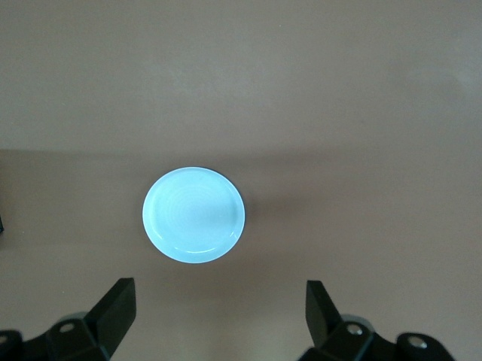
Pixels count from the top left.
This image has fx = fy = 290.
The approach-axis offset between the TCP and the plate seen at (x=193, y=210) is 15 in.
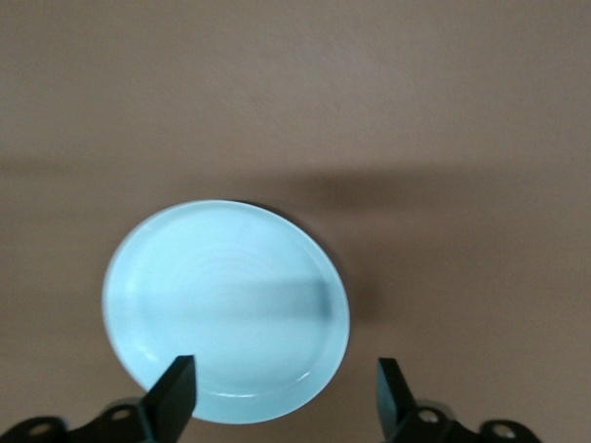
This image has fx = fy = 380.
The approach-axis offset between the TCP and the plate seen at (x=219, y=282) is 5 in.
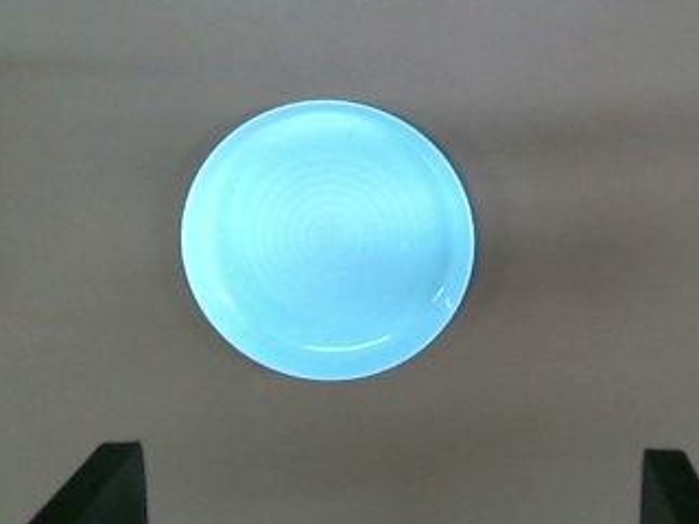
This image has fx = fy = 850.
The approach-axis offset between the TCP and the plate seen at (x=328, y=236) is 15 in.
